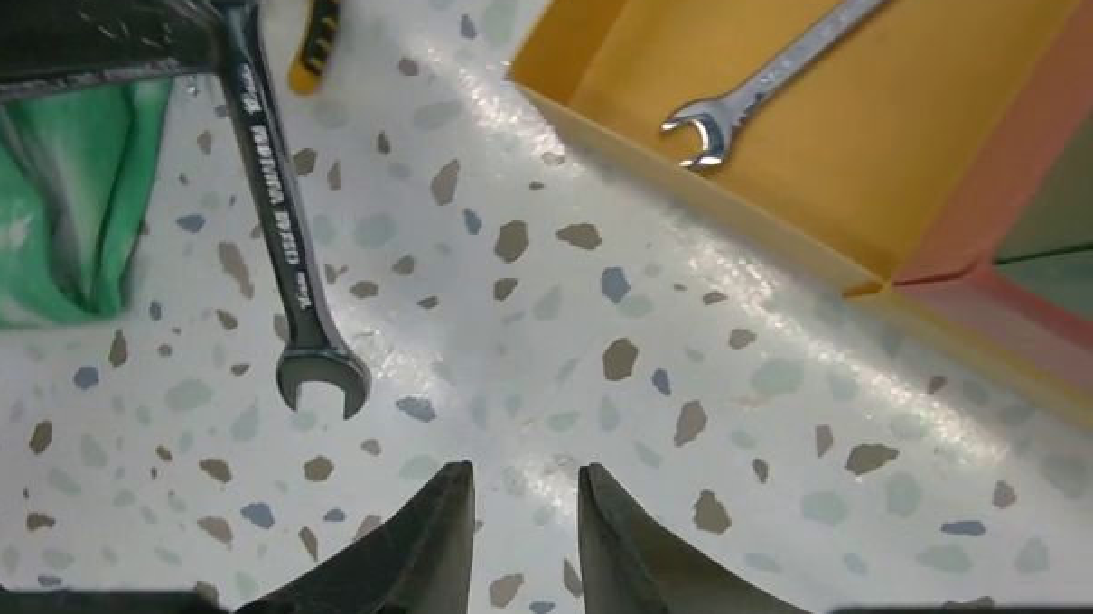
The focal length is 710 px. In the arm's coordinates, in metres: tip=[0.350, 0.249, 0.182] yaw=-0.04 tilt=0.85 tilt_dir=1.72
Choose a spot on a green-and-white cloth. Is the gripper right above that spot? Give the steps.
Green-and-white cloth: at (42, 179)
Spot straight below the gripper: (607, 415)
Offset right in the image ≈ -0.264 m
Offset up in the image ≈ 0.110 m
Image right, in the arm's axes = (cos(yaw), sin(yaw)) = (cos(-0.04), sin(-0.04)) = (0.999, -0.040)
Image up, in the arm's axes = (-sin(yaw), cos(yaw)) = (0.040, 0.999)
Move = offset right × image right + offset up × image up = -0.264 × (0.999, -0.040) + 0.110 × (0.040, 0.999) = (-0.259, 0.120) m
New position = tip + move = (0.350, 0.249) + (-0.259, 0.120) = (0.091, 0.369) m
Distance to move = √((-0.259)² + 0.120²) = 0.285 m
Lined up (within 0.02 m)? 0.285 ≥ 0.02, so no
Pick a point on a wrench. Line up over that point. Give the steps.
Wrench: at (718, 118)
Spot straight below the gripper: (607, 415)
Offset right in the image ≈ 0.045 m
Offset up in the image ≈ 0.124 m
Image right, in the arm's axes = (cos(yaw), sin(yaw)) = (cos(-0.04), sin(-0.04)) = (0.999, -0.040)
Image up, in the arm's axes = (-sin(yaw), cos(yaw)) = (0.040, 0.999)
Move = offset right × image right + offset up × image up = 0.045 × (0.999, -0.040) + 0.124 × (0.040, 0.999) = (0.050, 0.122) m
New position = tip + move = (0.350, 0.249) + (0.050, 0.122) = (0.400, 0.371) m
Distance to move = √(0.050² + 0.122²) = 0.132 m
Lined up to begin with (within 0.02 m)? 0.132 ≥ 0.02, so no
